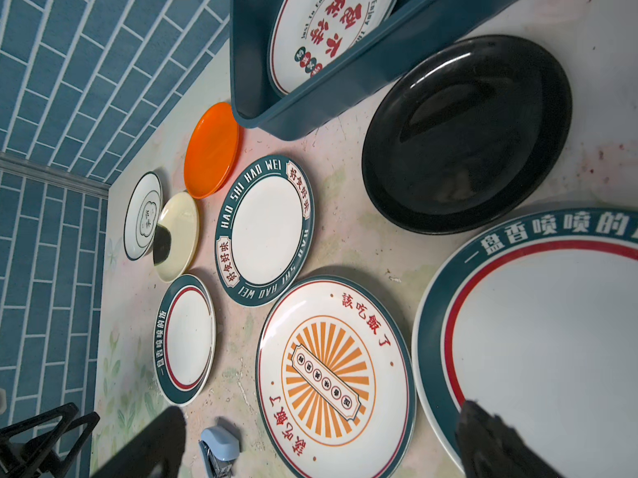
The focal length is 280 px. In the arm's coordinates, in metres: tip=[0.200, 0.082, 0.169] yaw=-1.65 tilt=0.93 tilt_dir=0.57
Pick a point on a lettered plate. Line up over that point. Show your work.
Lettered plate: pixel (333, 368)
Spot straight below the gripper: (439, 366)
Gap right in the picture ≈ -0.101 m
Gap up in the picture ≈ -0.010 m
Picture right, in the arm's axes = (cos(yaw), sin(yaw)) = (cos(-1.65), sin(-1.65)) = (-0.079, -0.997)
Picture up, in the arm's axes = (-sin(yaw), cos(yaw)) = (0.997, -0.079)
Move = gap right * picture right + gap up * picture up = -0.101 * (-0.079, -0.997) + (-0.010) * (0.997, -0.079) = (-0.002, 0.101) m
New position = tip + move = (0.200, 0.082) + (-0.002, 0.101) = (0.198, 0.183) m
Distance to move = sqrt((-0.002)^2 + 0.101^2) = 0.101 m
Lined up already (within 0.02 m)? 0.101 >= 0.02, so no
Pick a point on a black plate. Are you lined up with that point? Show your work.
Black plate: pixel (464, 139)
Spot straight below the gripper: (439, 366)
Gap right in the picture ≈ 0.036 m
Gap up in the picture ≈ 0.165 m
Picture right, in the arm's axes = (cos(yaw), sin(yaw)) = (cos(-1.65), sin(-1.65)) = (-0.079, -0.997)
Picture up, in the arm's axes = (-sin(yaw), cos(yaw)) = (0.997, -0.079)
Move = gap right * picture right + gap up * picture up = 0.036 * (-0.079, -0.997) + 0.165 * (0.997, -0.079) = (0.162, -0.049) m
New position = tip + move = (0.200, 0.082) + (0.162, -0.049) = (0.362, 0.033) m
Distance to move = sqrt(0.162^2 + (-0.049)^2) = 0.169 m
Lined up (within 0.02 m)? 0.169 >= 0.02, so no
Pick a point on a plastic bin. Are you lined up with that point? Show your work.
Plastic bin: pixel (423, 24)
Spot straight below the gripper: (439, 366)
Gap right in the picture ≈ 0.022 m (measured in the arm's xy plane; from this camera angle, the point appears left of the landing spot)
Gap up in the picture ≈ 0.249 m
Picture right, in the arm's axes = (cos(yaw), sin(yaw)) = (cos(-1.65), sin(-1.65)) = (-0.079, -0.997)
Picture up, in the arm's axes = (-sin(yaw), cos(yaw)) = (0.997, -0.079)
Move = gap right * picture right + gap up * picture up = 0.022 * (-0.079, -0.997) + 0.249 * (0.997, -0.079) = (0.247, -0.042) m
New position = tip + move = (0.200, 0.082) + (0.247, -0.042) = (0.447, 0.040) m
Distance to move = sqrt(0.247^2 + (-0.042)^2) = 0.251 m
Lined up (within 0.02 m)? 0.251 >= 0.02, so no
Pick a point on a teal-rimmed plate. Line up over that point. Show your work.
Teal-rimmed plate: pixel (267, 213)
Spot straight below the gripper: (439, 366)
Gap right in the picture ≈ -0.200 m
Gap up in the picture ≈ 0.163 m
Picture right, in the arm's axes = (cos(yaw), sin(yaw)) = (cos(-1.65), sin(-1.65)) = (-0.079, -0.997)
Picture up, in the arm's axes = (-sin(yaw), cos(yaw)) = (0.997, -0.079)
Move = gap right * picture right + gap up * picture up = -0.200 * (-0.079, -0.997) + 0.163 * (0.997, -0.079) = (0.178, 0.187) m
New position = tip + move = (0.200, 0.082) + (0.178, 0.187) = (0.378, 0.269) m
Distance to move = sqrt(0.178^2 + 0.187^2) = 0.258 m
Lined up already (within 0.02 m)? 0.258 >= 0.02, so no
